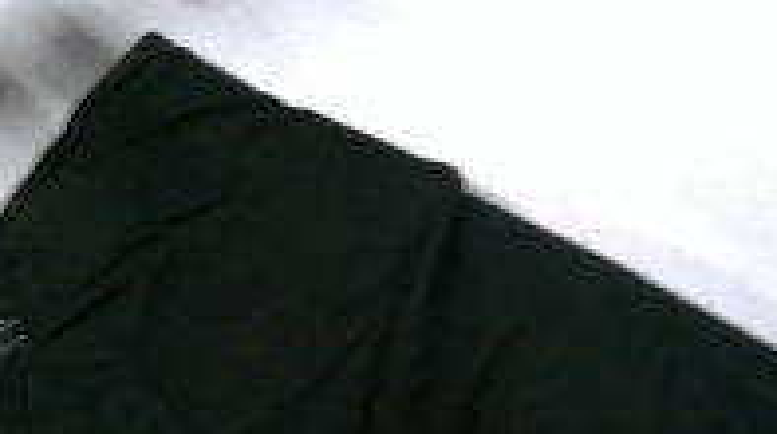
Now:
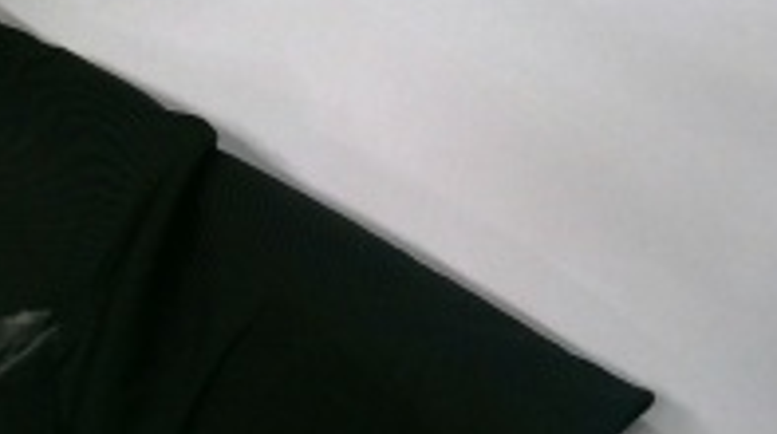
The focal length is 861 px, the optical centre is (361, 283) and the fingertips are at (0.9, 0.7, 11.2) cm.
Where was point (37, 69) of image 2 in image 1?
[293, 125]
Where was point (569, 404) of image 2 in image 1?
out of view
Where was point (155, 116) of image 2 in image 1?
[405, 164]
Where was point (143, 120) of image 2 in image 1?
[395, 167]
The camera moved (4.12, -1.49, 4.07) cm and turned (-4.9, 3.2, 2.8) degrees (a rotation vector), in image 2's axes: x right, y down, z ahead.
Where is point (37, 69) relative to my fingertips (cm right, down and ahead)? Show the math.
In image 1: (293, 125)
Lens distortion: small
Without the rotation = (293, 125) rotated by (4.9, -3.2, -2.8) degrees = (233, 51)
Disparity in x = 233 - 37 = 196 px
Pixels from centre = 233 - 361 = -128 px
Depth = (focal length × move right - pixels from centre × move ahead) / disparity = (861 × 4.12 - (-128) × 4.07) / 196 = (3547.32 - (-520.96)) / 196 = 4068.28 / 196 = 20.8 cm
Right of the camera = (x - centre x) × depth / focal length = (37 - 361) × 20.8 / 861 = -7.8 cm
Down from the camera = (y - centre y) × depth / focal length = (69 - 283) × 20.8 / 861 = -5.2 cm
Offset = (right, down, depth) - fingertips = (-7.8, -5.2, 20.8) - (0.9, 0.7, 11.2) = (-8.7, -5.9, 9.6) cm
Between the fingers? no
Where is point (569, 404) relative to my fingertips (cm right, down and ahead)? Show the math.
In image 1: out of view, so can't triangulate
Estimated depth ≈ 12.7 cm
Right of the camera = (x - centre x) × depth / focal length = (569 - 361) × 12.7 / 861 = 3.1 cm
Down from the camera = (y - centre y) × depth / focal length = (404 - 283) × 12.7 / 861 = 1.8 cm
Offset = (right, down, depth) - fingertips = (3.1, 1.8, 12.7) - (0.9, 0.7, 11.2) = (2.2, 1.1, 1.5) cm
Between the fingers? maybe
